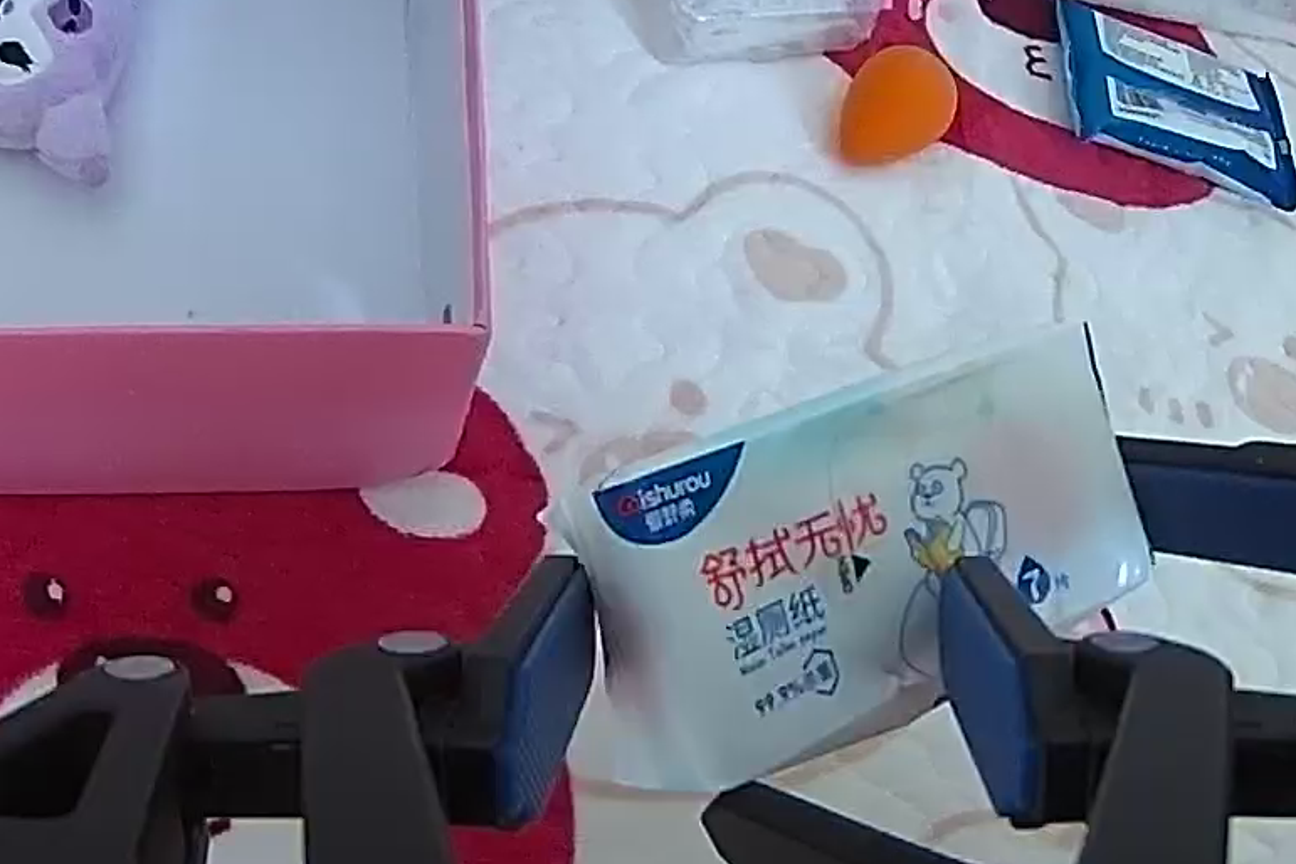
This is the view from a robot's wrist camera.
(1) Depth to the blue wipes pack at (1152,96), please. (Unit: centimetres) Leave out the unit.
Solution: 52.2
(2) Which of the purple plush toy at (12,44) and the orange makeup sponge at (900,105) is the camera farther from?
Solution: orange makeup sponge
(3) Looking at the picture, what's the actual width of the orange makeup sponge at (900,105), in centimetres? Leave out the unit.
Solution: 4.5
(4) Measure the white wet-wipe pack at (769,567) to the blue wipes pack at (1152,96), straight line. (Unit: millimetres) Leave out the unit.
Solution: 427
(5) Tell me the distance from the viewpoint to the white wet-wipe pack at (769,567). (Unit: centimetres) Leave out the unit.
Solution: 14.8
